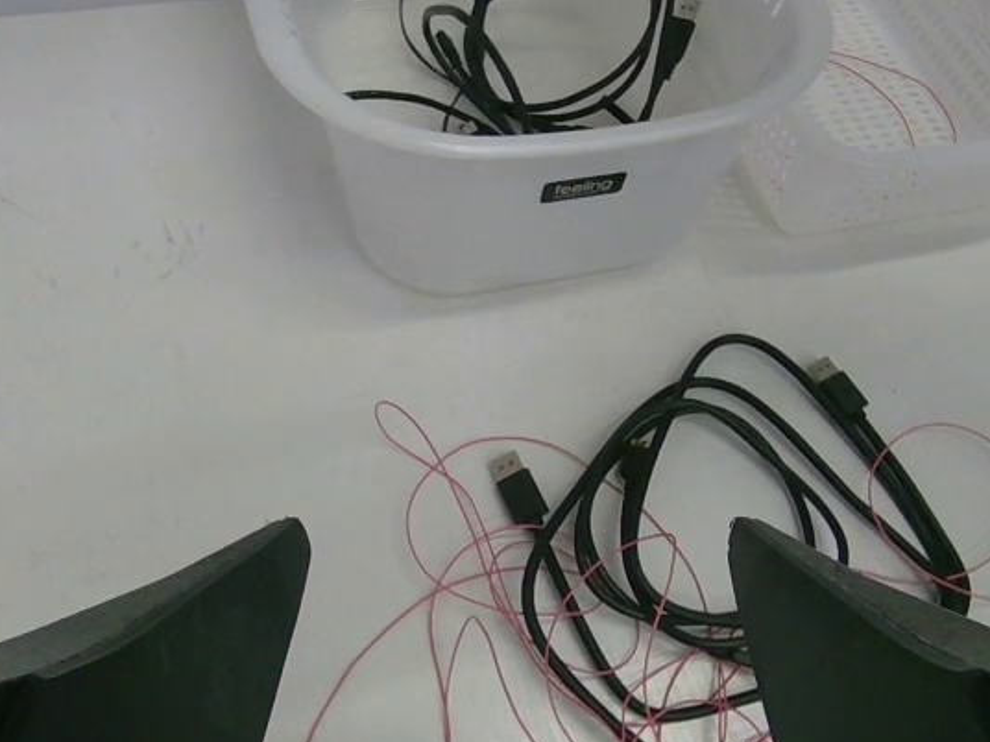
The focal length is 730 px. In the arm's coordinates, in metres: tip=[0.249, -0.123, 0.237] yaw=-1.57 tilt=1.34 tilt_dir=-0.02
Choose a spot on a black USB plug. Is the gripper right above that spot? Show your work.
Black USB plug: pixel (516, 486)
Where the gripper would land: (484, 691)
Error right in the image ≈ 0.014 m
Error up in the image ≈ 0.105 m
Image right, in the arm's axes = (cos(yaw), sin(yaw)) = (cos(-1.57), sin(-1.57)) = (0.001, -1.000)
Image up, in the arm's axes = (-sin(yaw), cos(yaw)) = (1.000, 0.001)
Move = error right · image right + error up · image up = 0.014 · (0.001, -1.000) + 0.105 · (1.000, 0.001) = (0.105, -0.014) m
Goal = tip + move = (0.249, -0.123) + (0.105, -0.014) = (0.354, -0.137) m
Distance to move = √(0.105² + (-0.014)²) = 0.106 m
Lined up (within 0.02 m)? 0.106 ≥ 0.02, so no
